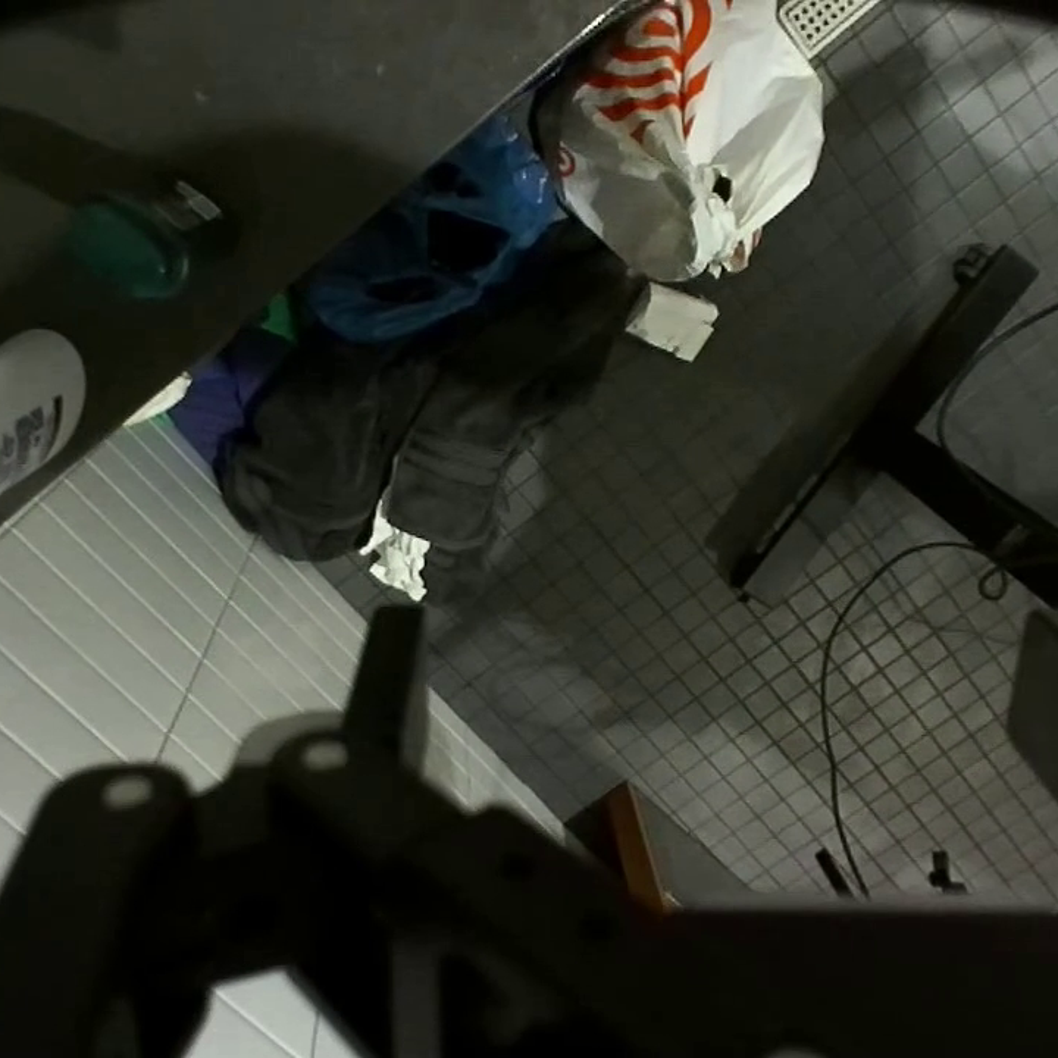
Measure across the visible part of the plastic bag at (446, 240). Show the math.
Real size ≈ 34.0 cm
Edge pixels: (338, 334), (540, 161)
Size in the image = sqrt((540 - 338)^2 + (334 - 161)^2) = 266 px
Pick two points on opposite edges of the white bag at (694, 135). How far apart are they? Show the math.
Real size ≈ 35.1 cm
Edge pixels: (589, 226), (797, 48)
Size in the image = sqrt((797 - 589)^2 + (226 - 48)^2) = 274 px
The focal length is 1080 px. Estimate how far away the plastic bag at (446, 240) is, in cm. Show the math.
Depth = focal length * real size / size in the image = 1080 * 34.0 / 266 = 138.0 cm
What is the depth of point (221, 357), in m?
1.514
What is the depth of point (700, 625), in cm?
175.3
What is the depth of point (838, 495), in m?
1.596
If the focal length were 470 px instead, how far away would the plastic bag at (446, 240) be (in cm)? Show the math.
Depth = focal length * real size / size in the image = 470 * 34.0 / 266 = 60.1 cm
